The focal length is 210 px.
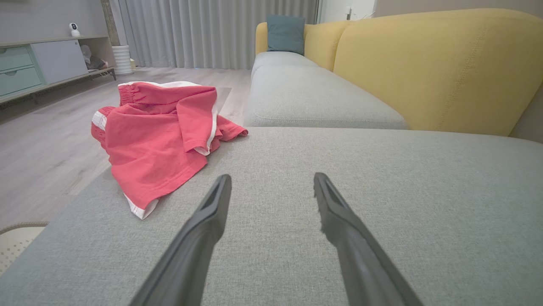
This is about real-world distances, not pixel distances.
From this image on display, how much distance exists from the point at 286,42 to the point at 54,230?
2765mm

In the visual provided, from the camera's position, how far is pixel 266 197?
0.275 m

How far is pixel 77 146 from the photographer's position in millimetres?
1152

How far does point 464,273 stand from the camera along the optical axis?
0.650ft

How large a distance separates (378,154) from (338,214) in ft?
1.107

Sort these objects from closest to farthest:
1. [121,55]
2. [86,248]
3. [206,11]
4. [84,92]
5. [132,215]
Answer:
[86,248] → [132,215] → [84,92] → [121,55] → [206,11]

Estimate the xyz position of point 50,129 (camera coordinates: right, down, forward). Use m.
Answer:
(-1.490, -0.219, 1.327)

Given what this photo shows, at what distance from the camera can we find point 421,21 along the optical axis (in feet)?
2.403

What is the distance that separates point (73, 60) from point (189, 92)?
96.34 inches

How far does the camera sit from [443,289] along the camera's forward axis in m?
0.187

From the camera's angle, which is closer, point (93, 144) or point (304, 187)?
point (304, 187)

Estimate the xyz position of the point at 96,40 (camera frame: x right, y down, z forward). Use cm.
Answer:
(-202.7, -140.8, 230.1)

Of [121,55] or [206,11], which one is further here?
[206,11]

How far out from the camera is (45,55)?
62.97 inches

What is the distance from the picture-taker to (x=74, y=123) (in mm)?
1416

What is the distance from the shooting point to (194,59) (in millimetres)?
3441

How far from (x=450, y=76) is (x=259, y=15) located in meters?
3.356

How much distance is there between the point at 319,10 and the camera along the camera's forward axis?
3045 millimetres

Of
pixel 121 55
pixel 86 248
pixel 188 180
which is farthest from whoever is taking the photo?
pixel 121 55

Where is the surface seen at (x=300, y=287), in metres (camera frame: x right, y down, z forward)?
(0.027, 0.116, 0.189)

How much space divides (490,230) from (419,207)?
8.2 centimetres

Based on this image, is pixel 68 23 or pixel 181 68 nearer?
pixel 68 23

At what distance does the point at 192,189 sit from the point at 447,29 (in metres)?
0.856
